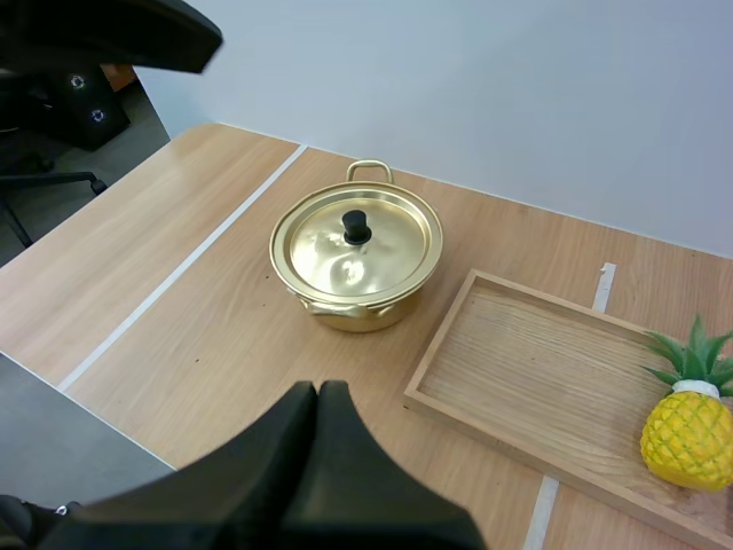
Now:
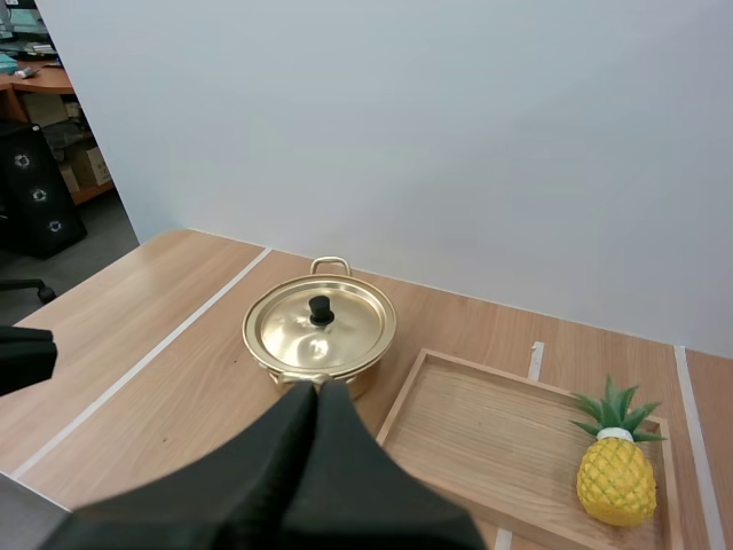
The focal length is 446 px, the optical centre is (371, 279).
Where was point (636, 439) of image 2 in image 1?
[723, 394]
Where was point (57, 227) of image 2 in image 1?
[100, 116]
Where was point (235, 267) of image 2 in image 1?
[267, 168]
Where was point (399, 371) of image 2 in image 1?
[444, 293]
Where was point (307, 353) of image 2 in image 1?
[340, 277]
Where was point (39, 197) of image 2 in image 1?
[78, 84]
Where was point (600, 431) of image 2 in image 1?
[678, 382]
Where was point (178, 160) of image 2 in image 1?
hidden
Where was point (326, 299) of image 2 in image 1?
[362, 214]
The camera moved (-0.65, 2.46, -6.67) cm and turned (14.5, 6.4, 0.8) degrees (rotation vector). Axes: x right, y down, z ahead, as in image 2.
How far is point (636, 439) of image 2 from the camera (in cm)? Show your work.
Same point in image 1: (723, 394)
Lens distortion: small
With the camera's turn undone = (723, 394) rotated by (-14.5, -6.4, -0.8) degrees = (680, 505)
Disparity in y = 505 − 439 = 66 px
Pixels from centre = 505 − 279 = 226 px
Depth = (focal length × move down − pixels from centre × move ahead) ÷ disparity = (446 × 2.46 − 226 × (-6.67)) ÷ 66 = (1097.16 − (-1507.42)) ÷ 66 = 2604.58 ÷ 66 = 39.5 cm
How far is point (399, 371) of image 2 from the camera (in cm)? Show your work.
Same point in image 1: (444, 293)
Lens distortion: small
With the camera's turn undone = (444, 293) rotated by (-14.5, -6.4, -0.8) degrees = (396, 408)
Disparity in y = 408 − 371 = 37 px
Pixels from centre = 408 − 279 = 129 px
Depth = (focal length × move down − pixels from centre × move ahead) ÷ disparity = (446 × 2.46 − 129 × (-6.67)) ÷ 37 = (1097.16 − (-860.43)) ÷ 37 = 1957.59 ÷ 37 = 52.9 cm
